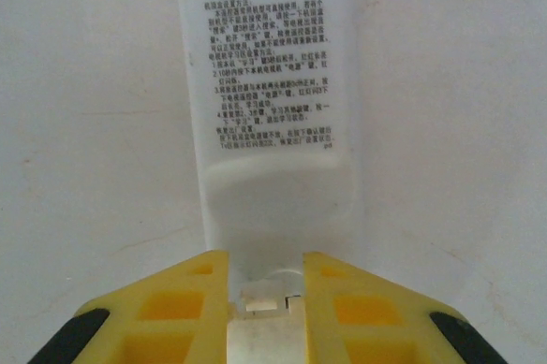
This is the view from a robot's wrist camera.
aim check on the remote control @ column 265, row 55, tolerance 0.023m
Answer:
no
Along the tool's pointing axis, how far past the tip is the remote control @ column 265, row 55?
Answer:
29mm
